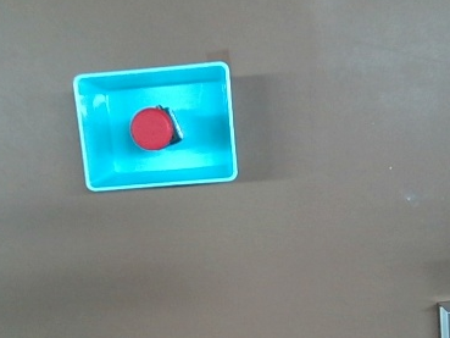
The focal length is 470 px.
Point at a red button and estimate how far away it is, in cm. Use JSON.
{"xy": [151, 125], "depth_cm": 40.9}
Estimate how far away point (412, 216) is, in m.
0.512
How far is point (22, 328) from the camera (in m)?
0.553
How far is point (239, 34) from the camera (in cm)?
48.8
